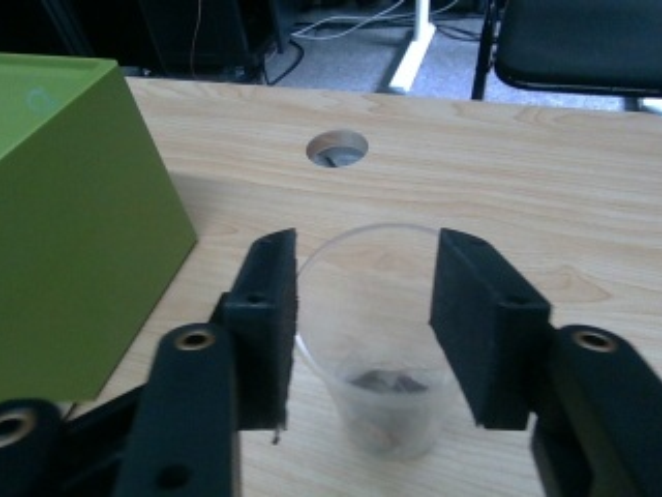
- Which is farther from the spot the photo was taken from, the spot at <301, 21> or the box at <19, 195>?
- the spot at <301, 21>
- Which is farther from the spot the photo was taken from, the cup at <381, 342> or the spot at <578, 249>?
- the spot at <578, 249>
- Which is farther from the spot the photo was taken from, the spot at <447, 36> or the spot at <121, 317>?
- the spot at <447, 36>
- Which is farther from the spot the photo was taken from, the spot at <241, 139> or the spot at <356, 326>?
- the spot at <241, 139>
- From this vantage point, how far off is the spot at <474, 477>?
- 7.7 inches
